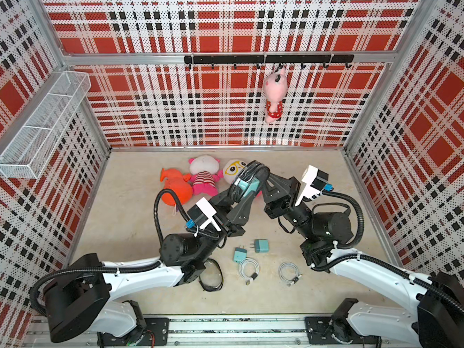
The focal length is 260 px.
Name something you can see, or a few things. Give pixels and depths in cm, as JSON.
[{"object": "black hook rail", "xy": [228, 59], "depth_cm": 90.3}, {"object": "white wire mesh basket", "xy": [53, 113], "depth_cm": 81.4}, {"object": "pink hanging plush toy", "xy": [275, 83], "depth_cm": 91.3}]
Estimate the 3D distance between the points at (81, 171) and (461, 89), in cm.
131.1
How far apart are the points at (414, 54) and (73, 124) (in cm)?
126.6
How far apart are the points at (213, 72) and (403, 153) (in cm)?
75.7
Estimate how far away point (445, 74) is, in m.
0.748
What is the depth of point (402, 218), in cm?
92.9
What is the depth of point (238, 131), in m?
1.248
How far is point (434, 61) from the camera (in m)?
0.785
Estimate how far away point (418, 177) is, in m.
0.853
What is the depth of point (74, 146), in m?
1.021
